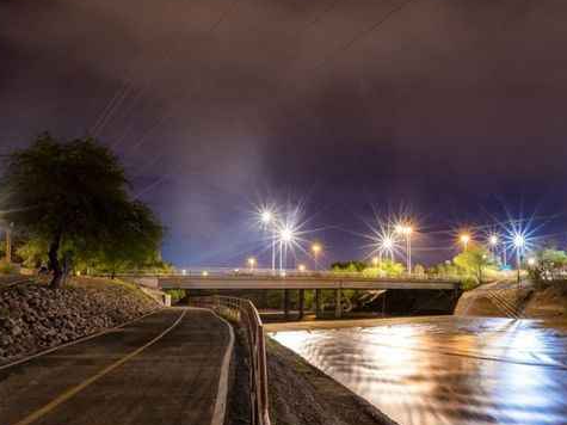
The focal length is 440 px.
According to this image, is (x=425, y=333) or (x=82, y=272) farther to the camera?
(x=82, y=272)

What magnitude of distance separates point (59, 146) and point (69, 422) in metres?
25.0

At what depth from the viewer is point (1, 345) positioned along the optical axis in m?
14.5

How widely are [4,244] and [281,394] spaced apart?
78828mm

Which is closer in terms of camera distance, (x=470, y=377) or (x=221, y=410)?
(x=221, y=410)

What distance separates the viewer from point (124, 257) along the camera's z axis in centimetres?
3288

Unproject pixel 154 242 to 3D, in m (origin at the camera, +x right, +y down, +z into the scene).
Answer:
(-8.92, 2.32, 33.52)

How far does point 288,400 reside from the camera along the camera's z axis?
9958mm

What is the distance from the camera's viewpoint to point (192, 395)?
9050 mm

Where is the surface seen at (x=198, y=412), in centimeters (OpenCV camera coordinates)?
(-143, 351, 784)

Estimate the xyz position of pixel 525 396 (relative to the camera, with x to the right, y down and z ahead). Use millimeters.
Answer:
(7949, 6077, 13147)

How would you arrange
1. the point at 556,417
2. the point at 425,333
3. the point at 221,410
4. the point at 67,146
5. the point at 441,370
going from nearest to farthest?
the point at 221,410
the point at 556,417
the point at 441,370
the point at 67,146
the point at 425,333

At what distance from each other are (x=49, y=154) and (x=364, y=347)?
71.9 ft

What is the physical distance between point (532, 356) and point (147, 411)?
20.7 metres

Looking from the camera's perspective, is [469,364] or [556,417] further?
[469,364]

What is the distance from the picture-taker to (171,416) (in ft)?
25.1

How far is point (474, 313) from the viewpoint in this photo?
56.4 m

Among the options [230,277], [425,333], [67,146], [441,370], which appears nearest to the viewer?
[441,370]

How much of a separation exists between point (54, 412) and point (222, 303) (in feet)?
110

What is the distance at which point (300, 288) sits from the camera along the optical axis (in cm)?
6903

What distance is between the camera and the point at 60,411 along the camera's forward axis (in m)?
8.00

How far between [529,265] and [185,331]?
66335mm

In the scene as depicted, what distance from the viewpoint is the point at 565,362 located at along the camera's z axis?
19066mm
